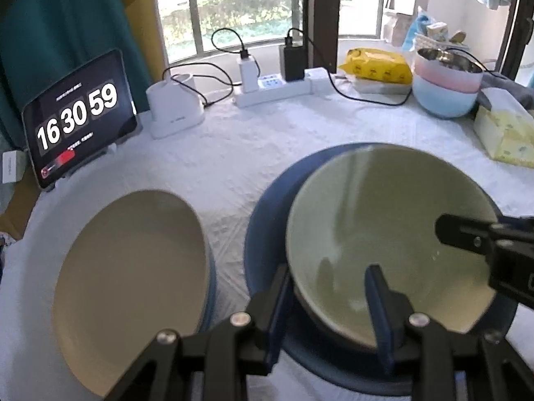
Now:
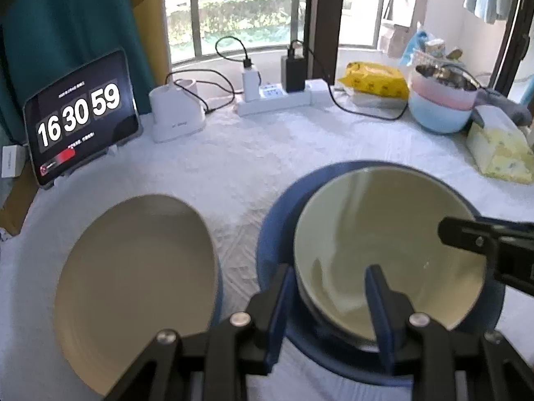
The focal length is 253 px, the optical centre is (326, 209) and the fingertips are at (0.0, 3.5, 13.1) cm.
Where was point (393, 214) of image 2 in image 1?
[395, 199]
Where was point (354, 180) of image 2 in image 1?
[353, 161]
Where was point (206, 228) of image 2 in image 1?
[199, 223]
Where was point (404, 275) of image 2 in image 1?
[410, 269]
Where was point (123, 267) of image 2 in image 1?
[119, 266]
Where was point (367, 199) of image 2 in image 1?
[368, 183]
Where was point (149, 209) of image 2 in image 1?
[144, 206]
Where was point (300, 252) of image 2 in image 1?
[293, 243]
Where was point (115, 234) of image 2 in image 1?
[111, 233]
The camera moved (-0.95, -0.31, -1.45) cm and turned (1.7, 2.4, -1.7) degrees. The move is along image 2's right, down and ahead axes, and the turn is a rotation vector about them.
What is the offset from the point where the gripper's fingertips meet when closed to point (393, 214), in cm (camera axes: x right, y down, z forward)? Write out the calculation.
Same point in image 1: (395, 199)
Lens distortion: small
Without the rotation = (395, 199) rotated by (-1.7, -2.4, 1.7) degrees = (384, 208)
Disparity in x = 384 - 393 = -9 px, too small to triangulate
Depth ≈ 16.8 cm
Right of the camera ≈ 4.6 cm
Down from the camera ≈ 0.3 cm
From the fingertips = (right, down, depth) - fingertips = (4.6, 0.3, 16.8) - (0.0, 3.5, 13.1) = (4.6, -3.2, 3.7) cm
Would the fingertips close on that exact spot? no
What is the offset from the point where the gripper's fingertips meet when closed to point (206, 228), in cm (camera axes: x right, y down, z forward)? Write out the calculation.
Same point in image 1: (199, 223)
Lens distortion: too large to triangulate
Depth ≈ 18.6 cm
Right of the camera ≈ -9.6 cm
Down from the camera ≈ 1.5 cm
From the fingertips = (right, down, depth) - fingertips = (-9.6, 1.5, 18.6) - (0.0, 3.5, 13.1) = (-9.6, -2.0, 5.5) cm
Would the fingertips close on that exact spot? no
